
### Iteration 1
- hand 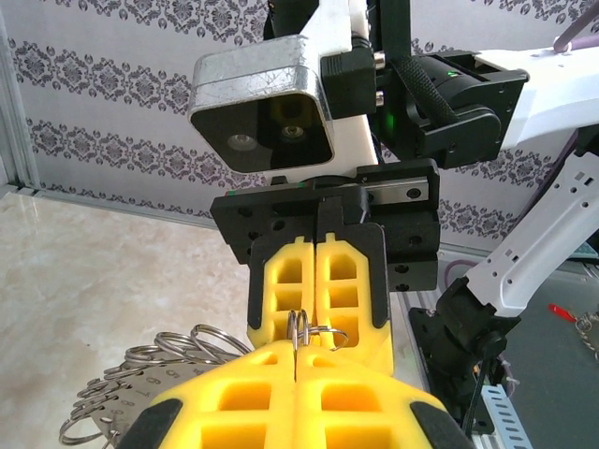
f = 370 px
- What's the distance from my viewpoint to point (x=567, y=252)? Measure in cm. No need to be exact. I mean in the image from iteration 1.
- 39 cm.
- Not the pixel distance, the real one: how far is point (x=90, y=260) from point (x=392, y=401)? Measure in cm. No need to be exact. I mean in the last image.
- 60 cm.

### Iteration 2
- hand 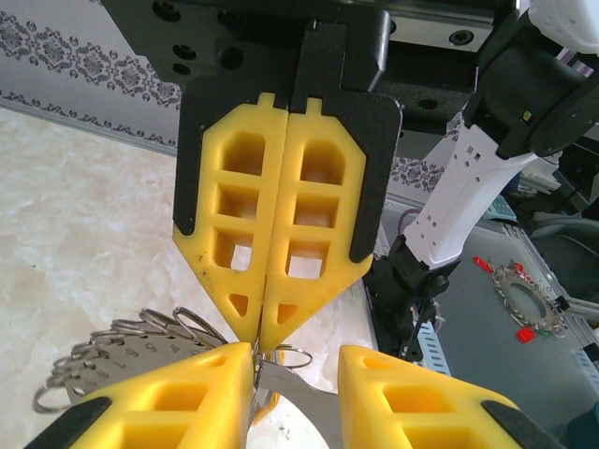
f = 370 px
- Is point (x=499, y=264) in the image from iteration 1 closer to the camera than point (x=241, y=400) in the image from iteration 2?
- Nope.
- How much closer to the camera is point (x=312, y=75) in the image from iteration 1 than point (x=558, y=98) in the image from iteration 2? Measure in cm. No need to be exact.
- 18 cm.
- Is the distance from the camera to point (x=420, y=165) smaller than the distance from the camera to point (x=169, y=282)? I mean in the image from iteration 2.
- Nope.
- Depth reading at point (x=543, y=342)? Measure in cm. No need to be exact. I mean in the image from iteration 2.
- 69 cm.
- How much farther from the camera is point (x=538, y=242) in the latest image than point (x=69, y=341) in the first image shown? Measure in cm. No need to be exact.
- 68 cm.
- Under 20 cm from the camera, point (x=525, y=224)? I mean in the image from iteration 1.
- Nope.
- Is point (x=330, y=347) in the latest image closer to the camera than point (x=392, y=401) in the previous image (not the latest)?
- Nope.
